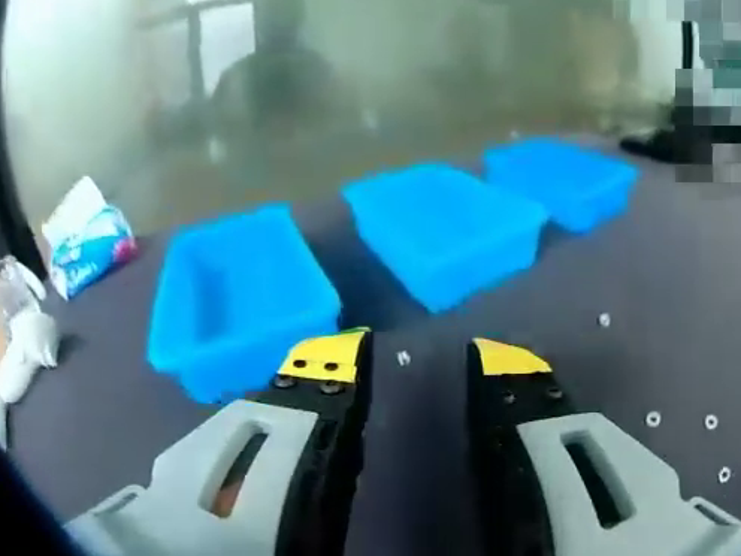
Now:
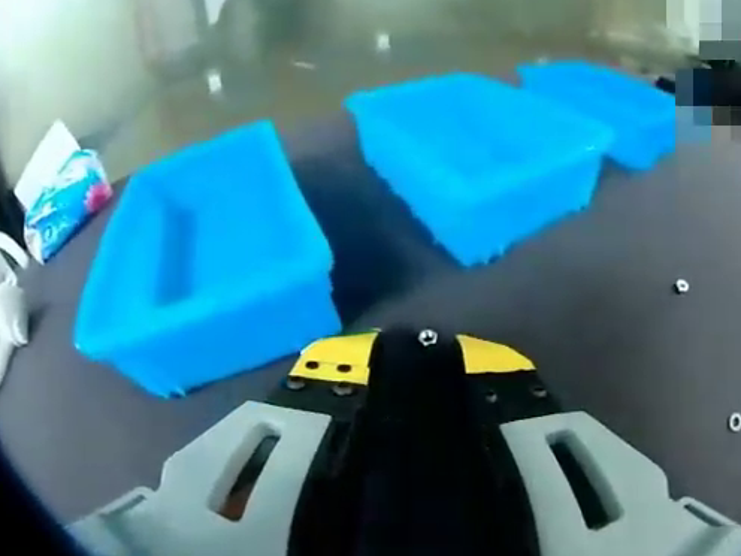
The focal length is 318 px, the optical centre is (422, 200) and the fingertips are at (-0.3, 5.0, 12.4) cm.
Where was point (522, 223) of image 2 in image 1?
[475, 281]
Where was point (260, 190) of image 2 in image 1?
[275, 257]
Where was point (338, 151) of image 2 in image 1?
[339, 230]
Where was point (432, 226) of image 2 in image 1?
[409, 286]
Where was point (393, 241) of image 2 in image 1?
[382, 296]
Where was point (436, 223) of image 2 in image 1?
[412, 284]
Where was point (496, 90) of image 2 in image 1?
[461, 181]
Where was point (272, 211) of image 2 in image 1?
[288, 274]
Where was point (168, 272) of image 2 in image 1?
[207, 315]
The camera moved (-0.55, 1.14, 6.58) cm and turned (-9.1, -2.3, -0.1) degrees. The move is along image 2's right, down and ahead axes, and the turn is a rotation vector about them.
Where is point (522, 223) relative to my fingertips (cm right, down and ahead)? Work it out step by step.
Match in image 1: (475, 281)
Lens distortion: small
Corrected for the turn = (475, 281) rotated by (9.1, 2.3, 0.1) degrees = (487, 229)
Disparity in x = 487 - 522 = -35 px
Pixels from centre = 487 - 422 = 65 px
Depth = (focal length · move right - pixels from centre · move ahead) / disparity = (318 · (-0.55) - 65 · 6.58) / (-35) = (-174.9 - 427.7) / (-35) = -602.6 / (-35) = 17.2 cm
Right of the camera ≈ 5.6 cm
Down from the camera ≈ 1.3 cm
From the fingertips = (right, down, depth) - fingertips = (5.6, 1.3, 17.2) - (-0.3, 5.0, 12.4) = (5.9, -3.7, 4.8) cm
Between the fingers? no
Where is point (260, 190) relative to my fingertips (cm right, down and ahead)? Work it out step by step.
Match in image 1: (275, 257)
Lens distortion: noticeable, but triangulation still works here
Corrected for the turn = (275, 257) rotated by (9.1, 2.3, 0.1) degrees = (292, 205)
Disparity in x = 292 - 260 = 32 px
Pixels from centre = 292 - 422 = -130 px
Depth = (focal length · move right - pixels from centre · move ahead) / disparity = (318 · (-0.55) - (-130) · 6.58) / 32 = (-174.9 - (-855.4)) / 32 = 680.5 / 32 = 21.3 cm
Right of the camera ≈ -12.0 cm
Down from the camera ≈ -0.7 cm
From the fingertips = (right, down, depth) - fingertips = (-12.0, -0.7, 21.3) - (-0.3, 5.0, 12.4) = (-11.7, -5.7, 8.9) cm
Between the fingers? no
